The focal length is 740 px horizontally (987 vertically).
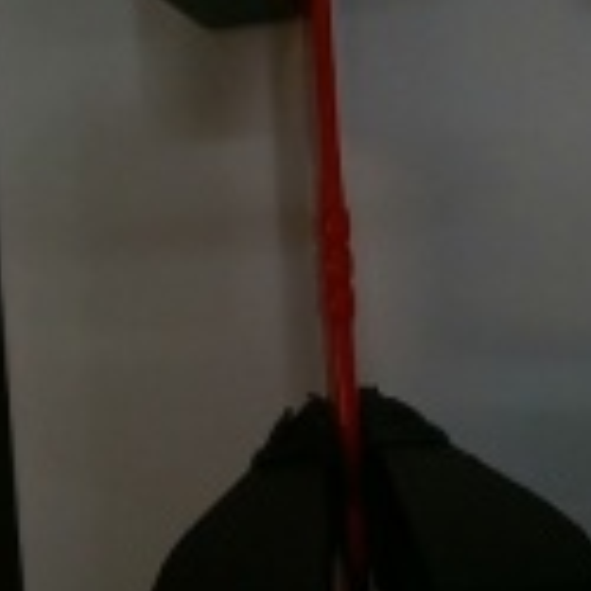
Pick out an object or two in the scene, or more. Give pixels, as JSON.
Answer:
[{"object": "blade", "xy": [319, 92]}]

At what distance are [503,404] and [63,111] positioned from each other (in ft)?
0.35

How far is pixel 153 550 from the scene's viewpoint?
16.5 centimetres

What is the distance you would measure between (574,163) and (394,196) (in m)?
0.04

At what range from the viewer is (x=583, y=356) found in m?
0.14

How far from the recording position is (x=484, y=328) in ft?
0.49

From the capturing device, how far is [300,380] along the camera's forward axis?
6.14 inches

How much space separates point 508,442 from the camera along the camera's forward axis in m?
0.15

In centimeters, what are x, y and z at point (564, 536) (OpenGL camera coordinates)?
(3.0, -2.0, -8.1)

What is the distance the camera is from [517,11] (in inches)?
5.66

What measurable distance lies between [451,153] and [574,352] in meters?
0.04

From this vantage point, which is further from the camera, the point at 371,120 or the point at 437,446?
the point at 371,120

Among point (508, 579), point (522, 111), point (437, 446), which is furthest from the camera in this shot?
point (522, 111)

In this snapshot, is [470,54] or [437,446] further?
[470,54]

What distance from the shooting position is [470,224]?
148 mm

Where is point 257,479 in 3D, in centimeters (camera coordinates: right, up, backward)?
(-0.5, -1.8, -9.8)

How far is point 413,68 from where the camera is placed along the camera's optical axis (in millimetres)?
148
